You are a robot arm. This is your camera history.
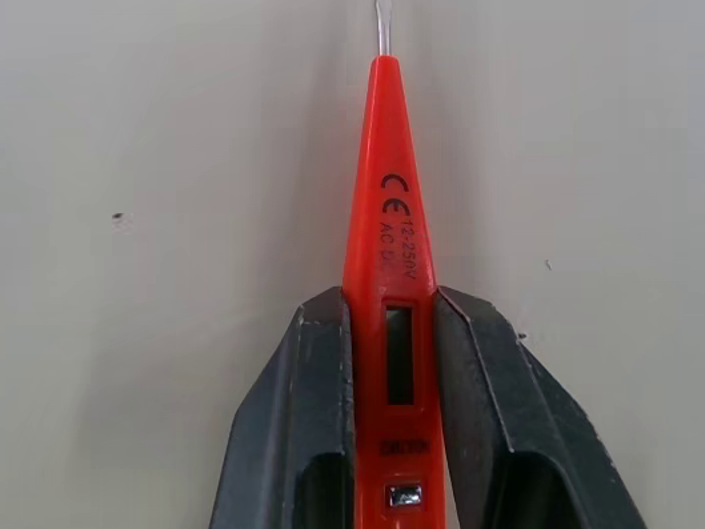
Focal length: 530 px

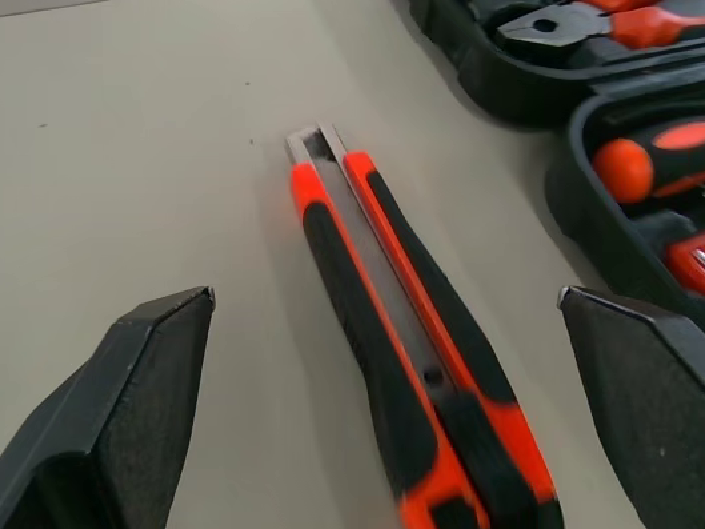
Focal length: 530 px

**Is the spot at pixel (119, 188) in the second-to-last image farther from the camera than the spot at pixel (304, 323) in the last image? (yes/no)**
No

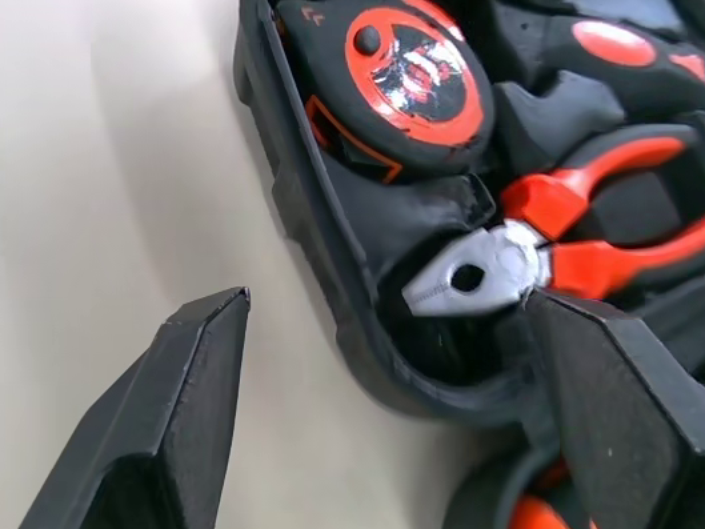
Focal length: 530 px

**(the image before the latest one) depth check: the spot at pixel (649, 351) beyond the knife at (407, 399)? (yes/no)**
No

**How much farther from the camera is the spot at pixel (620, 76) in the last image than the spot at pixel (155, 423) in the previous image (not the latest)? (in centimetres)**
10.2 cm

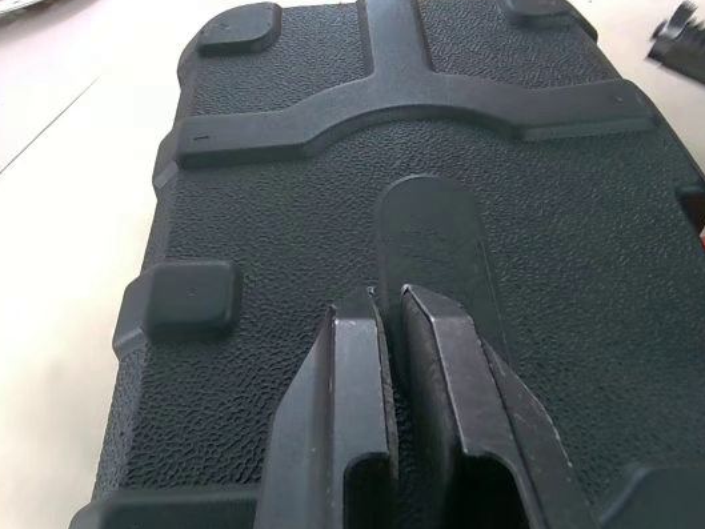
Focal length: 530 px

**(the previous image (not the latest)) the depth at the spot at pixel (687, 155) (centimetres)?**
Approximately 16.9 cm

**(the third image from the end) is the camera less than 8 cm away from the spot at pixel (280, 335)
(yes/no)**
No

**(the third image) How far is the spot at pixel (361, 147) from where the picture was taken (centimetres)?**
Approximately 14.3 cm

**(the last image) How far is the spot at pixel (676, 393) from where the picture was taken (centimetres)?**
Approximately 9.2 cm

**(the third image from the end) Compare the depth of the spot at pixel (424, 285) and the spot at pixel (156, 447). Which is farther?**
The spot at pixel (424, 285)

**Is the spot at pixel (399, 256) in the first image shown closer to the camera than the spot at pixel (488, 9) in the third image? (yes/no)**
Yes

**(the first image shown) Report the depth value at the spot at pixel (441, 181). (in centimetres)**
Approximately 11.7 cm

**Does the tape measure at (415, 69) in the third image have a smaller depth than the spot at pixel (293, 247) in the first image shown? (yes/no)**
No

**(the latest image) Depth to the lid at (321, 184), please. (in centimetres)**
Approximately 12.2 cm

